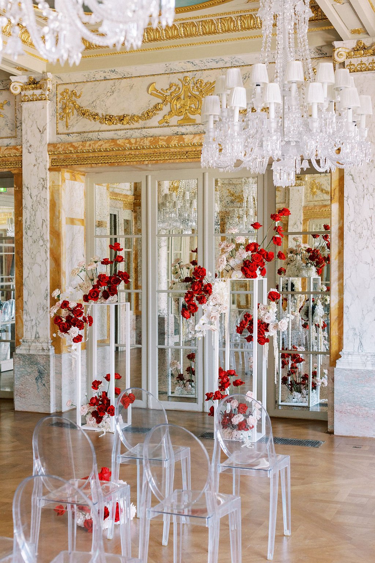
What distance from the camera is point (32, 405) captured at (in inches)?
290

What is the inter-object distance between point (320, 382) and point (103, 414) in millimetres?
2351

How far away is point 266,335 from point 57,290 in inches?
74.7

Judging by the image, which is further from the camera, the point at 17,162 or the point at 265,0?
the point at 17,162

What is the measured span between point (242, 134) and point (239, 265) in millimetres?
1217

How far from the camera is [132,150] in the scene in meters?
7.01

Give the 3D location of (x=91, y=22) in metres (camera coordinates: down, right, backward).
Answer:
(-0.89, -0.33, -2.24)

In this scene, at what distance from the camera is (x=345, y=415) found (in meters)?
6.08

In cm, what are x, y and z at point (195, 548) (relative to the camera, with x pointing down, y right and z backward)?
(150, 4, -364)

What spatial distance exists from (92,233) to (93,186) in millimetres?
564

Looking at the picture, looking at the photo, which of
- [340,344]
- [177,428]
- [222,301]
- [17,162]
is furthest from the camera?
[17,162]

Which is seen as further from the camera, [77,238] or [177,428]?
[77,238]

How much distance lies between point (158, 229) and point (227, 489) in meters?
3.50

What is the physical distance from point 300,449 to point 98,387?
185 cm

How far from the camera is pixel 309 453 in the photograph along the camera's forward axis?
5.54m

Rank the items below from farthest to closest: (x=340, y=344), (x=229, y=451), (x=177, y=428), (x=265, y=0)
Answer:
(x=340, y=344), (x=265, y=0), (x=229, y=451), (x=177, y=428)

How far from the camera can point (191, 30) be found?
661 centimetres

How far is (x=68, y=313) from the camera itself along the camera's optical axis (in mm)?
5773

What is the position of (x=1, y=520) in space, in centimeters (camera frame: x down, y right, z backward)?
(147, -114, -399)

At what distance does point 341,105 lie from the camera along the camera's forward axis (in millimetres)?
4402

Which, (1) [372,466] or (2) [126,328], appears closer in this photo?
(1) [372,466]

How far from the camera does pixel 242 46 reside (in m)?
6.59

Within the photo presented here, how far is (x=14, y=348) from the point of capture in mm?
8133
